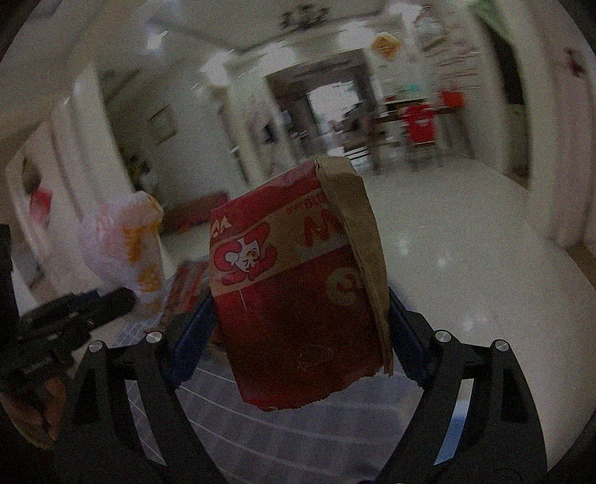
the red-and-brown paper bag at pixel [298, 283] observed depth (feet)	0.3
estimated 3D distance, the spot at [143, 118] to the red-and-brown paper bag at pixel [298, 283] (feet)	13.1
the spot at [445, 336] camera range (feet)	0.2
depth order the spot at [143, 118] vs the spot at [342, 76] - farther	spot at [342, 76]
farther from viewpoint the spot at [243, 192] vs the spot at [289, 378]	spot at [243, 192]
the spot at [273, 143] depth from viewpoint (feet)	13.7
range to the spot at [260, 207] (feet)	0.4
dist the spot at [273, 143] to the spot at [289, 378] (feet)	14.6
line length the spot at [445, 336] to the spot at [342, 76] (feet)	17.3
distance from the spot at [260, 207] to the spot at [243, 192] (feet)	11.4
